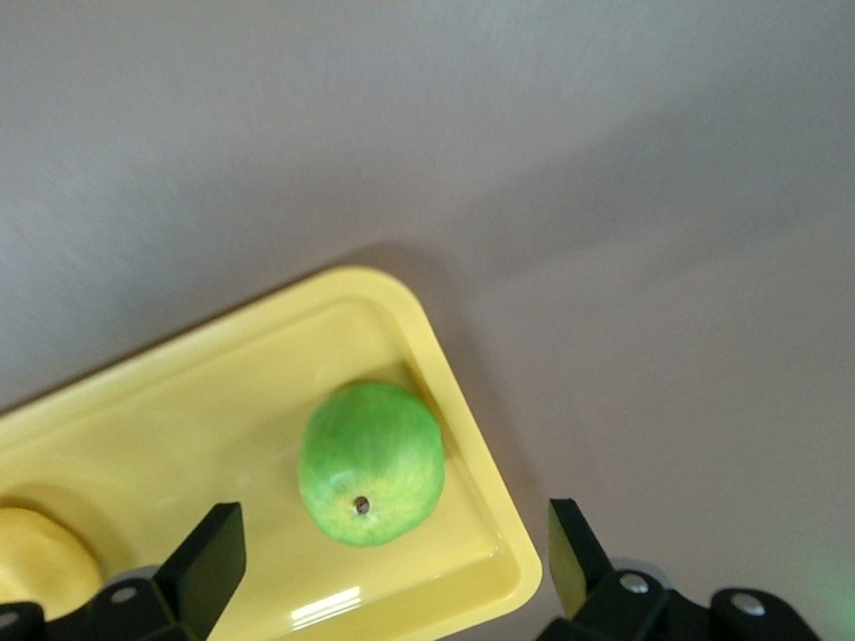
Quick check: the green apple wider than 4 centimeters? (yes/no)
yes
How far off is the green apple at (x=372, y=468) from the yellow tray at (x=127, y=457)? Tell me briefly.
Straight line: 16.9 centimeters.
